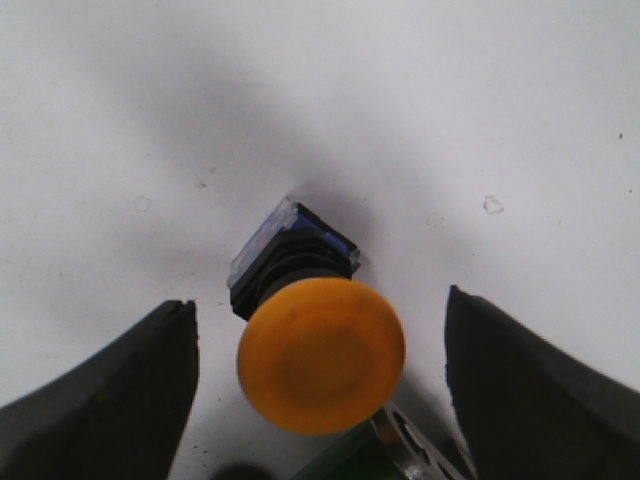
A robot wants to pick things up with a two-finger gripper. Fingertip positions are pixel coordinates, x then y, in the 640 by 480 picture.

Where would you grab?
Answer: [[198, 346], [406, 267]]

